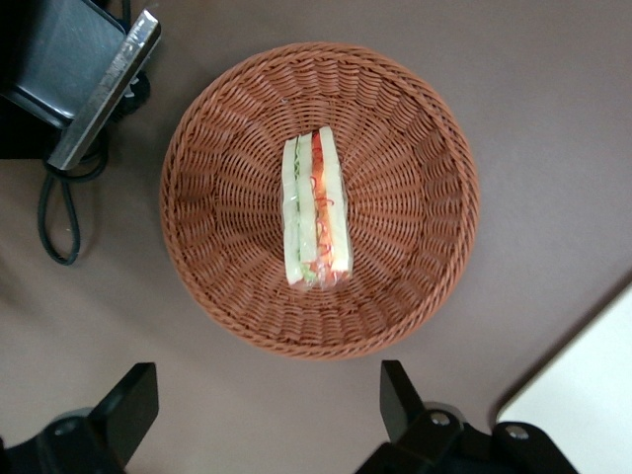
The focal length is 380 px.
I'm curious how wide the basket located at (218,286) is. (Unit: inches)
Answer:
Approx. 11.5 inches.
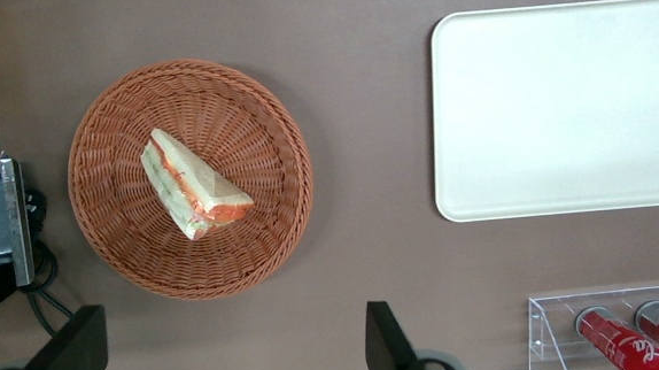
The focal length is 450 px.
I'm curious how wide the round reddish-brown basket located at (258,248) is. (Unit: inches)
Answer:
Approx. 11.4 inches.
